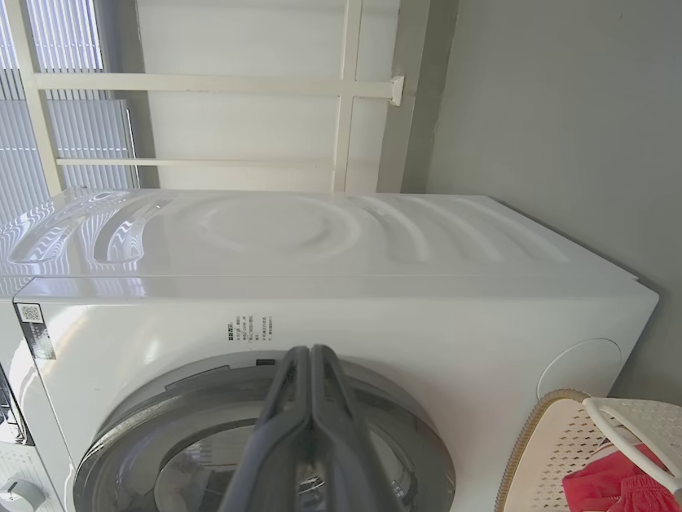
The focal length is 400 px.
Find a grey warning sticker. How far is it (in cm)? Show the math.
Position in the image: (28, 311)
Edges: (26, 303), (44, 359)
Span in the image = sqrt((44 - 26)**2 + (359 - 303)**2) = 59 px
True span ~ 5.7 cm
Depth = focal length * true span / span in the image = 400 * 5.7 / 59 = 38.6 cm
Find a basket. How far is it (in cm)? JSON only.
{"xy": [568, 433], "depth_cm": 45.0}
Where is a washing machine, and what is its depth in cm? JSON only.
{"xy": [112, 320], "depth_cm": 37.2}
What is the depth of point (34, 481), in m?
0.453
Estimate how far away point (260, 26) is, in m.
0.973
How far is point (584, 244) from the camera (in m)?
0.533
